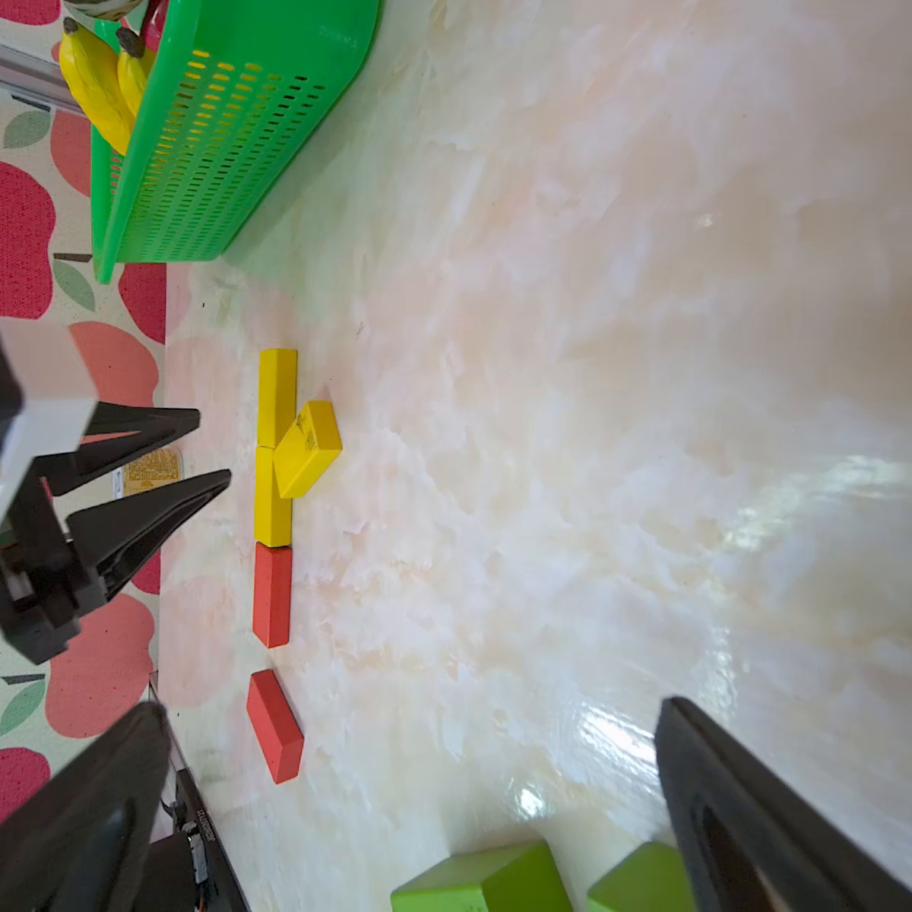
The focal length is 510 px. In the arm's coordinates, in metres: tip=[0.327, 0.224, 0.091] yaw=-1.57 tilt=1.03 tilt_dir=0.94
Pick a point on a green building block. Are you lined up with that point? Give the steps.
Green building block: at (501, 878)
Where the gripper would land if lowered straight down: (638, 652)
Gap right in the picture ~ -0.034 m
Gap up in the picture ~ -0.068 m
Picture right, in the arm's axes = (cos(yaw), sin(yaw)) = (cos(-1.57), sin(-1.57)) = (0.001, -1.000)
Picture up, in the arm's axes = (-sin(yaw), cos(yaw)) = (1.000, 0.001)
Move = gap right * picture right + gap up * picture up = -0.034 * (0.001, -1.000) + (-0.068) * (1.000, 0.001) = (-0.068, 0.034) m
New position = tip + move = (0.327, 0.224) + (-0.068, 0.034) = (0.259, 0.258) m
Distance to move = sqrt((-0.068)**2 + 0.034**2) = 0.076 m
Lined up (within 0.02 m)? 0.076 >= 0.02, so no
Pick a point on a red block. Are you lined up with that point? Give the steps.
Red block: at (273, 720)
Where the gripper would land if lowered straight down: (638, 652)
Gap right in the picture ~ -0.243 m
Gap up in the picture ~ -0.100 m
Picture right, in the arm's axes = (cos(yaw), sin(yaw)) = (cos(-1.57), sin(-1.57)) = (0.001, -1.000)
Picture up, in the arm's axes = (-sin(yaw), cos(yaw)) = (1.000, 0.001)
Move = gap right * picture right + gap up * picture up = -0.243 * (0.001, -1.000) + (-0.100) * (1.000, 0.001) = (-0.100, 0.243) m
New position = tip + move = (0.327, 0.224) + (-0.100, 0.243) = (0.227, 0.467) m
Distance to move = sqrt((-0.100)**2 + 0.243**2) = 0.263 m
Lined up (within 0.02 m)? 0.263 >= 0.02, so no
